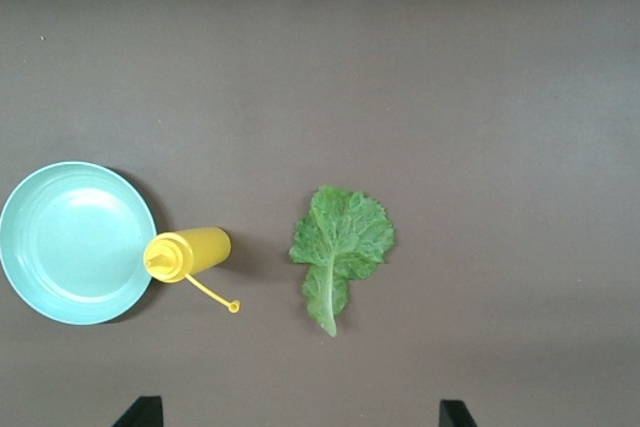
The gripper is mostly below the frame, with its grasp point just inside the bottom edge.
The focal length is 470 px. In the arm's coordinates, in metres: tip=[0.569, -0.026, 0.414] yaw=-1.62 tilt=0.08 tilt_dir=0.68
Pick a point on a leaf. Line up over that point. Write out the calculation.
Leaf: at (346, 236)
Spot straight below the gripper: (342, 270)
Gap right in the image ≈ 0.005 m
Gap up in the image ≈ 0.040 m
Image right, in the arm's axes = (cos(yaw), sin(yaw)) = (cos(-1.62), sin(-1.62)) = (-0.049, -0.999)
Image up, in the arm's axes = (-sin(yaw), cos(yaw)) = (0.999, -0.049)
Move = gap right × image right + gap up × image up = 0.005 × (-0.049, -0.999) + 0.040 × (0.999, -0.049) = (0.040, -0.007) m
New position = tip + move = (0.569, -0.026) + (0.040, -0.007) = (0.609, -0.033) m
Distance to move = √(0.040² + (-0.007)²) = 0.041 m
Lined up already (within 0.02 m)? 0.041 ≥ 0.02, so no
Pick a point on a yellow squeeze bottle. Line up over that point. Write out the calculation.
Yellow squeeze bottle: at (175, 254)
Spot straight below the gripper: (342, 270)
Gap right in the image ≈ -0.150 m
Gap up in the image ≈ 0.033 m
Image right, in the arm's axes = (cos(yaw), sin(yaw)) = (cos(-1.62), sin(-1.62)) = (-0.049, -0.999)
Image up, in the arm's axes = (-sin(yaw), cos(yaw)) = (0.999, -0.049)
Move = gap right × image right + gap up × image up = -0.150 × (-0.049, -0.999) + 0.033 × (0.999, -0.049) = (0.040, 0.148) m
New position = tip + move = (0.569, -0.026) + (0.040, 0.148) = (0.609, 0.122) m
Distance to move = √(0.040² + 0.148²) = 0.153 m
Lined up already (within 0.02 m)? 0.153 ≥ 0.02, so no
